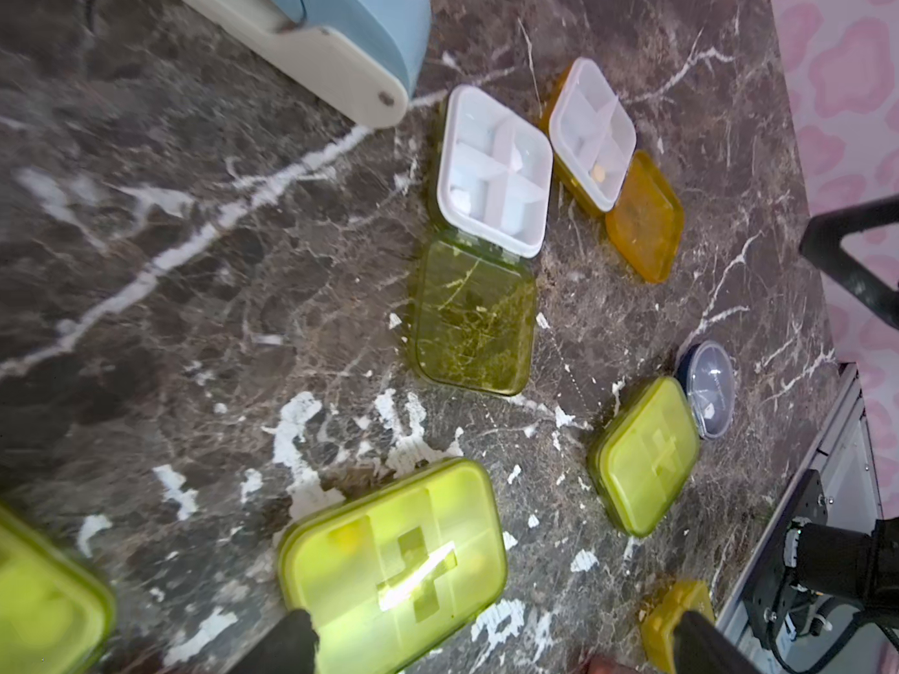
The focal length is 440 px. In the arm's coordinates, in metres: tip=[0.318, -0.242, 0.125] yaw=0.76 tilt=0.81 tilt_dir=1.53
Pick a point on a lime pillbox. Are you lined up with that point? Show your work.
Lime pillbox: at (398, 570)
Where the gripper would land, going straight down: (347, 536)
Offset right in the picture ≈ 0.020 m
Offset up in the picture ≈ -0.016 m
Picture right, in the arm's axes = (cos(yaw), sin(yaw)) = (cos(0.76), sin(0.76)) = (0.725, 0.689)
Picture up, in the arm's axes = (-sin(yaw), cos(yaw)) = (-0.689, 0.725)
Move = offset right × picture right + offset up × picture up = 0.020 × (0.725, 0.689) + (-0.016) × (-0.689, 0.725) = (0.026, 0.002) m
Goal = tip + move = (0.318, -0.242) + (0.026, 0.002) = (0.344, -0.240) m
Length of the move = √(0.026² + 0.002²) = 0.026 m
Lined up (within 0.02 m)? 0.026 ≥ 0.02, so no
